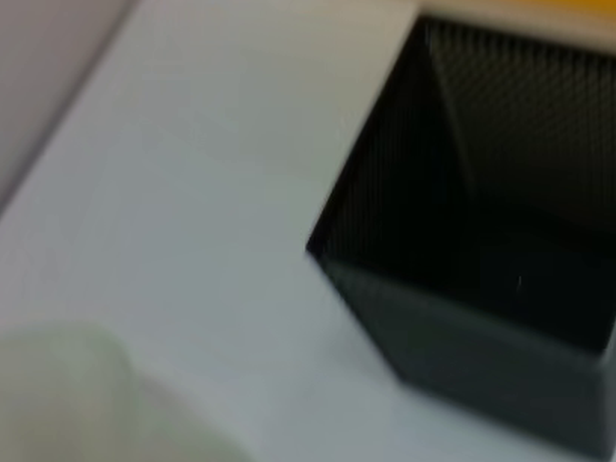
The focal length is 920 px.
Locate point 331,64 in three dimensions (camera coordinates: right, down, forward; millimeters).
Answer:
(10, -70, 383)

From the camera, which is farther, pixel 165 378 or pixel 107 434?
pixel 165 378

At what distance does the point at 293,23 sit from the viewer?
39.9 cm

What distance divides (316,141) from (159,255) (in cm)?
7.7

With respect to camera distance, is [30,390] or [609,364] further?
[30,390]

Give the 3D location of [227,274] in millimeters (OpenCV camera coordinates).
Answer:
(-31, 16, 353)

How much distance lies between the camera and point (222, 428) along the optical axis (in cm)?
32.6

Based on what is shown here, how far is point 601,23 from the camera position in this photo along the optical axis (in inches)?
13.82

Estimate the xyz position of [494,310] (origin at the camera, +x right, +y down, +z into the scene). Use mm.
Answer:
(63, 27, 314)

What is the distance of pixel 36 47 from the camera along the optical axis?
0.382 m

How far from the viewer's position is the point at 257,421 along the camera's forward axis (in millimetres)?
324

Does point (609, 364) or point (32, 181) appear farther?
point (32, 181)

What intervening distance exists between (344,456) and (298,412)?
0.074 feet

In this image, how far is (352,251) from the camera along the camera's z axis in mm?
239

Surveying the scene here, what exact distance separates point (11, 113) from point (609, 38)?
24.1 centimetres

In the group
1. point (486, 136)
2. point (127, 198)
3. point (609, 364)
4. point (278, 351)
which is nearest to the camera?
point (609, 364)

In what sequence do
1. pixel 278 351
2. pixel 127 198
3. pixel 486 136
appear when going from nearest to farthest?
pixel 486 136 < pixel 278 351 < pixel 127 198

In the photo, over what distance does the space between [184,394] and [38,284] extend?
0.275 ft

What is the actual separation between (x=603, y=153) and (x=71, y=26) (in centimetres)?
23.8

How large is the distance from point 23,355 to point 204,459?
7.2 centimetres

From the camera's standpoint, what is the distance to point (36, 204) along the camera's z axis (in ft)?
1.290

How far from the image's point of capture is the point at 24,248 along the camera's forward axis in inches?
15.15

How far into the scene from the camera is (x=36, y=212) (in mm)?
392
